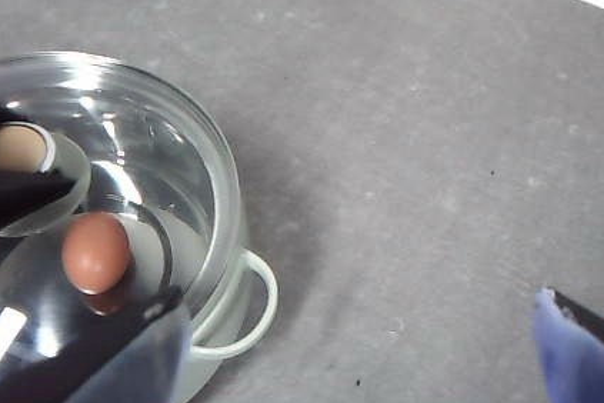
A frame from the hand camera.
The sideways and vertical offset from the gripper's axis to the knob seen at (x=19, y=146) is 7.2 inches to the left and 1.4 inches down.
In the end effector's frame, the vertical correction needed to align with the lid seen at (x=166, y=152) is 3.1 inches down.
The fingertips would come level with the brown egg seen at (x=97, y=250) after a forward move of 10.5 inches.
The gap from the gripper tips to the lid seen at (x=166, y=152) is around 14.4 inches.
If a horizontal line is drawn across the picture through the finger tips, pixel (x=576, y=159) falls above it.
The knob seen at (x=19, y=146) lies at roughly 13.6 inches from the camera.
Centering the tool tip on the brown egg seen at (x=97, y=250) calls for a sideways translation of 6.9 inches to the left.
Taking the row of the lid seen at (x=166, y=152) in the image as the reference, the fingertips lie below it.
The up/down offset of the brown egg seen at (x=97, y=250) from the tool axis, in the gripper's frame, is 5.0 inches down.
